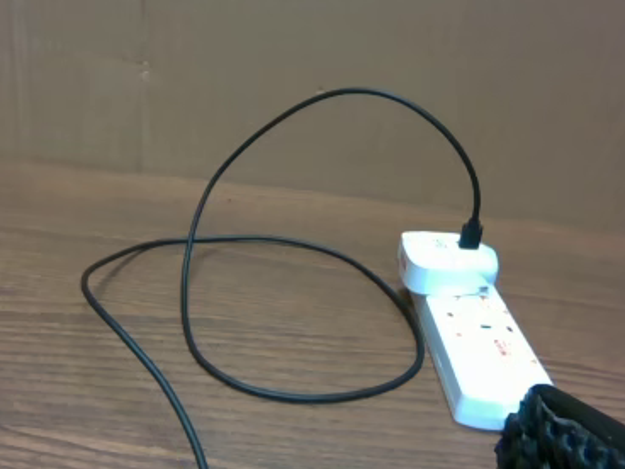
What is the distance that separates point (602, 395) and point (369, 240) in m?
0.229

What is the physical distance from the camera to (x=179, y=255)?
474 millimetres

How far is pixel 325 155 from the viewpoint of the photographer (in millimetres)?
616

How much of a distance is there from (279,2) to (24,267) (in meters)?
0.348

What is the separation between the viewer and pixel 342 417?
1.119 feet

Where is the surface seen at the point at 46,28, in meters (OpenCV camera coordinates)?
(-0.282, -0.219, 0.547)

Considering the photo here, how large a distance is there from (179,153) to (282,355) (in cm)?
31.7

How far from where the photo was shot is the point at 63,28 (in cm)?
54.8

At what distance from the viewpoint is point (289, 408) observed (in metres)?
0.342

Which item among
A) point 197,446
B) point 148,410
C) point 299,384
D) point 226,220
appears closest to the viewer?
point 197,446

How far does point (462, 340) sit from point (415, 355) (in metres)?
0.036

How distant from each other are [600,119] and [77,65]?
1.828 feet

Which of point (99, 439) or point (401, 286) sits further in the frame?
point (401, 286)

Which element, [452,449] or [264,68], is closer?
[452,449]

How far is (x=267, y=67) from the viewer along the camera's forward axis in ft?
1.870

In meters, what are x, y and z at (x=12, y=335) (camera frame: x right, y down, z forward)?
(-0.205, 0.070, 0.360)

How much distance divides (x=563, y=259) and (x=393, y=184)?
185 mm

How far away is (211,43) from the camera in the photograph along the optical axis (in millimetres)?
558

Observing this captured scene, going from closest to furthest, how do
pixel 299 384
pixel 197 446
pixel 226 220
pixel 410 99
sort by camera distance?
pixel 197 446 < pixel 299 384 < pixel 226 220 < pixel 410 99

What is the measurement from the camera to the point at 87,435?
0.300 m

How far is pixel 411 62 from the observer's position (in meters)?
0.571

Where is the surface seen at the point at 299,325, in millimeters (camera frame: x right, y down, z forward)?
(-11, 67, 413)
